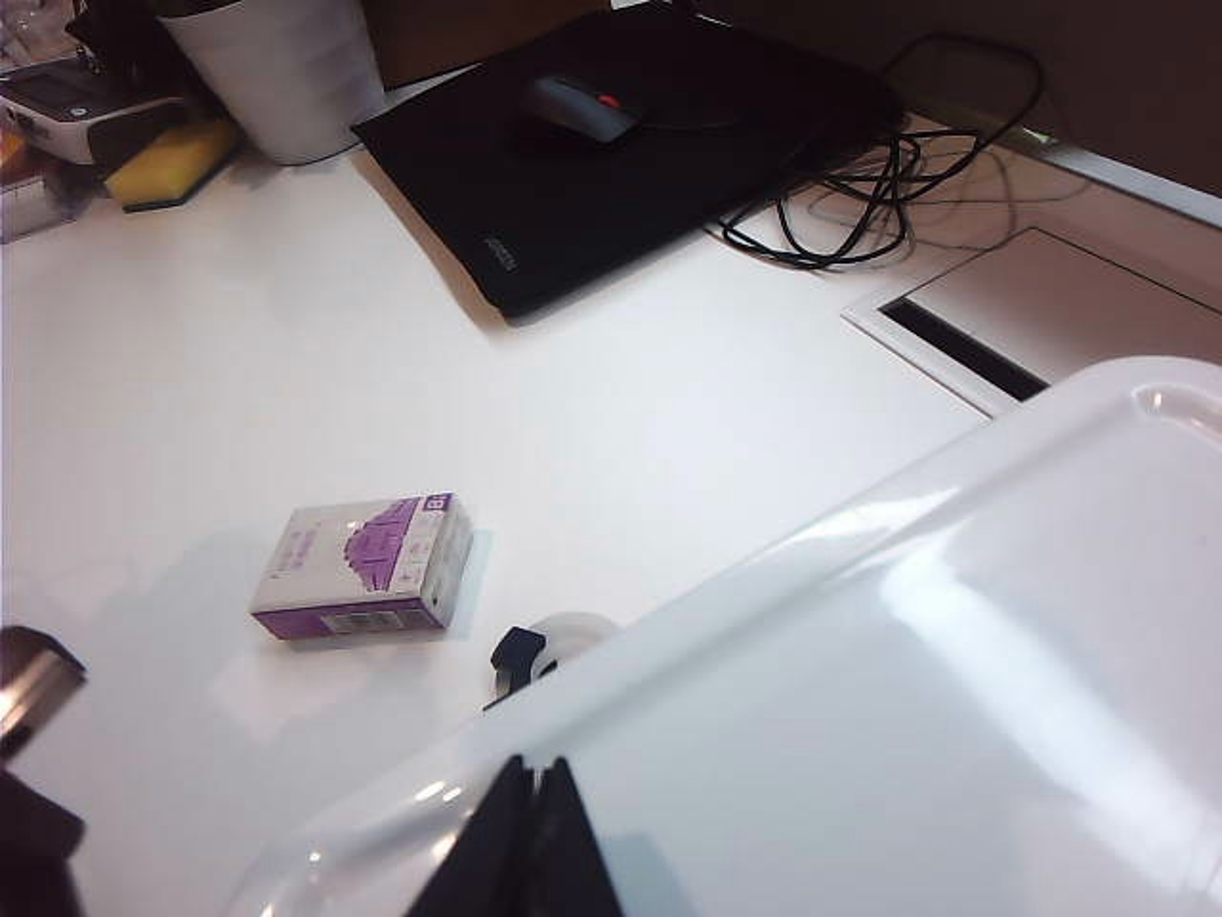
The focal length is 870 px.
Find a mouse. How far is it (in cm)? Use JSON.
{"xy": [558, 100], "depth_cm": 58.7}
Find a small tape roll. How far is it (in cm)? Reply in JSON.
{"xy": [569, 631], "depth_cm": 32.1}
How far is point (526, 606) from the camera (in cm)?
35.0
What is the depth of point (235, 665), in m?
0.36
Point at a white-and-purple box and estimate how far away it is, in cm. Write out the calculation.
Pixel: (358, 568)
Opposite edges: (265, 574), (465, 558)
Size in pixels = √((465 - 265)² + (574 - 558)²) = 201 px
Real size ≈ 8.1 cm
Depth = focal length · real size / size in pixels = 870 · 8.1 / 201 = 35.1 cm
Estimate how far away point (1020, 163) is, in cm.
48.8
